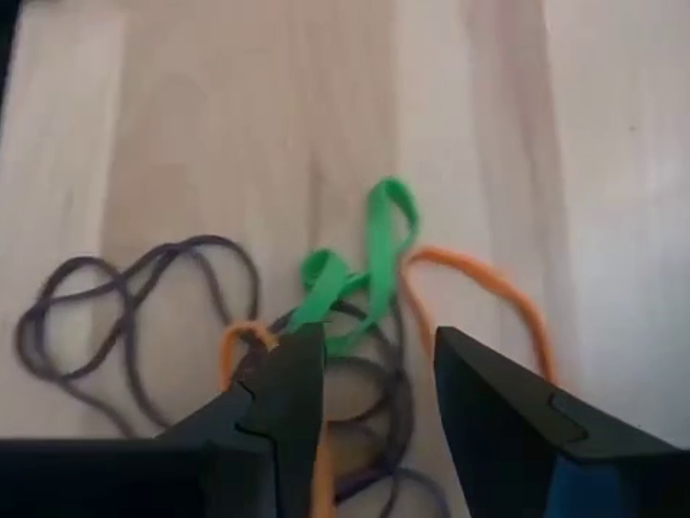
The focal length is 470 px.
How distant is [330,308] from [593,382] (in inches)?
2.79

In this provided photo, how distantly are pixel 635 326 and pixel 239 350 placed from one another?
107mm

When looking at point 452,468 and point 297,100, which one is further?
point 297,100

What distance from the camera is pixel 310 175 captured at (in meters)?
0.14

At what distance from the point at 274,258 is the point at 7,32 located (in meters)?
0.14

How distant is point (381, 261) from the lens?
126 millimetres

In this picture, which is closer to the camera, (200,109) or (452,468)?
(452,468)

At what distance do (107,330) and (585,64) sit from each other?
0.539 ft

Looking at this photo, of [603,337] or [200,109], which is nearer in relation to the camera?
[603,337]

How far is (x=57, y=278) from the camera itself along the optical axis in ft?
0.48

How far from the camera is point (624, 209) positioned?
130mm

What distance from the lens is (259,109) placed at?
0.15 m

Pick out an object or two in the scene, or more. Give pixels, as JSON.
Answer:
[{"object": "tangled green band", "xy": [359, 279]}]

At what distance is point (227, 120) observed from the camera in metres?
0.15

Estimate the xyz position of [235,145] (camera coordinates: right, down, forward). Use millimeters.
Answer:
(-35, -36, 150)

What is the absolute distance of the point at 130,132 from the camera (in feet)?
0.51

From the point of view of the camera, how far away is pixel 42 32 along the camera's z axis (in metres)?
0.17

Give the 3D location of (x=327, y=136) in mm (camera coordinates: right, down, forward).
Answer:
(-5, -38, 146)
